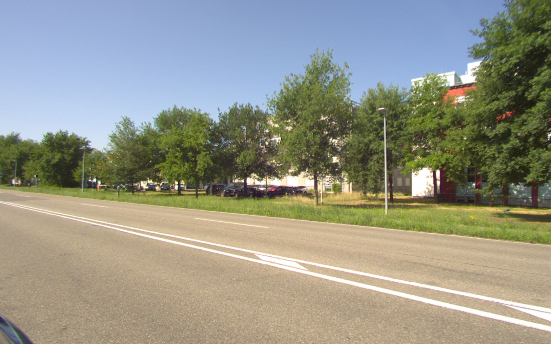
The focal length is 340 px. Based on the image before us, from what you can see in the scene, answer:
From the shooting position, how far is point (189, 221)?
1281 centimetres

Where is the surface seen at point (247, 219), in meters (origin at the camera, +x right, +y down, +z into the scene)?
(-1.19, 1.97, 14.55)

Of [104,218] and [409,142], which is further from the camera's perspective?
[409,142]

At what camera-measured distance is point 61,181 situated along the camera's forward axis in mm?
63334

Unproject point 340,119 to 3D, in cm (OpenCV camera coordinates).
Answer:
(415, -331, 2151)

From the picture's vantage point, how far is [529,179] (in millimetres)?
13888

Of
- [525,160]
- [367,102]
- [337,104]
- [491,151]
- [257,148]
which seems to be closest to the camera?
[525,160]

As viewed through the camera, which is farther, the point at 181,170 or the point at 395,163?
the point at 395,163

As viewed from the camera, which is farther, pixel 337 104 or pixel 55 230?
pixel 337 104

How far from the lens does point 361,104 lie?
34796mm

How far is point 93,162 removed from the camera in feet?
173

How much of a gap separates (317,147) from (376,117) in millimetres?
14909

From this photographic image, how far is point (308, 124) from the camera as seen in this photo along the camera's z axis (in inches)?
893

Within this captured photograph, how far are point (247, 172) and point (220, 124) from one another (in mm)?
6018

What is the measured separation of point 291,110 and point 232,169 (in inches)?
567

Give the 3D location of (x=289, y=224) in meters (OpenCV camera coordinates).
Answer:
(0.53, 1.89, 12.44)

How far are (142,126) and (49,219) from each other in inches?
1482

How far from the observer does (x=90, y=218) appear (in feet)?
42.9

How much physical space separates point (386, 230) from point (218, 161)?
86.0 feet

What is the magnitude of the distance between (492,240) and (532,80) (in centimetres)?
892

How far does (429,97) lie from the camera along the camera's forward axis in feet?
106

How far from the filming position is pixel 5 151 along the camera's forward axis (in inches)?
3174

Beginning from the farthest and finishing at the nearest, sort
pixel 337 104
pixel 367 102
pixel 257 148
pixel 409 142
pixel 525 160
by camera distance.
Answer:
pixel 257 148 > pixel 367 102 > pixel 409 142 > pixel 337 104 > pixel 525 160
